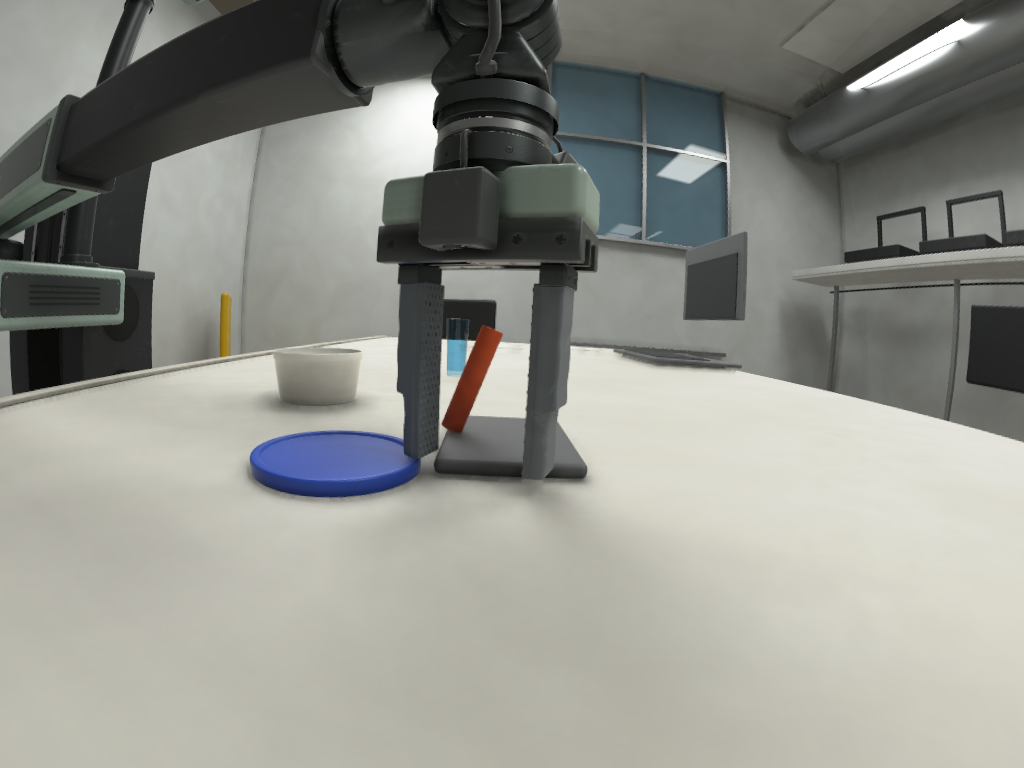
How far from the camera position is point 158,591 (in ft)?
0.346

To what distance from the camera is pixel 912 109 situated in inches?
71.66

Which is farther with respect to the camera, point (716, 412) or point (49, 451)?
point (716, 412)

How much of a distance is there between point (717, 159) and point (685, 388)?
10.749 ft

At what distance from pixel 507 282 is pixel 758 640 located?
10.636 feet

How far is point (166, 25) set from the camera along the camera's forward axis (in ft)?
4.882

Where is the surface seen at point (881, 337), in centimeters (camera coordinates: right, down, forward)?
(304.8, -38.4, 286.4)

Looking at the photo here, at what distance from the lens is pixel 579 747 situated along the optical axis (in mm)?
76

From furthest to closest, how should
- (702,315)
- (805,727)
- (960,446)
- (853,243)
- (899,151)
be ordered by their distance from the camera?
1. (853,243)
2. (899,151)
3. (702,315)
4. (960,446)
5. (805,727)

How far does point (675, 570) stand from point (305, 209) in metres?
3.664

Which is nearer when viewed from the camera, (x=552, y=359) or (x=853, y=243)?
(x=552, y=359)

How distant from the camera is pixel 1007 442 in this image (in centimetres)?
34.9

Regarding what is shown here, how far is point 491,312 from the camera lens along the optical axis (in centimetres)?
282.5

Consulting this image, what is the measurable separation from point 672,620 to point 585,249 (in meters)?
0.168

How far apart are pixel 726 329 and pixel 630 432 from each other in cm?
341.9

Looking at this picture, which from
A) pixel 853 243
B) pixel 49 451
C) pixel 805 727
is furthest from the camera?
pixel 853 243

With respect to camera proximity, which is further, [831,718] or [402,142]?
[402,142]

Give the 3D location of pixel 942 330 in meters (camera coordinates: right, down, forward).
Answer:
(3.081, -0.383, 2.194)

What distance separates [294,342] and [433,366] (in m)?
3.408

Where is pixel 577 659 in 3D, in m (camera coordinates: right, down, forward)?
(0.018, 0.075, 0.107)

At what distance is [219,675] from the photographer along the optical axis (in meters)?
0.081

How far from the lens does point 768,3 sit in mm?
1768

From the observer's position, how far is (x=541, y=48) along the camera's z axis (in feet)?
0.702
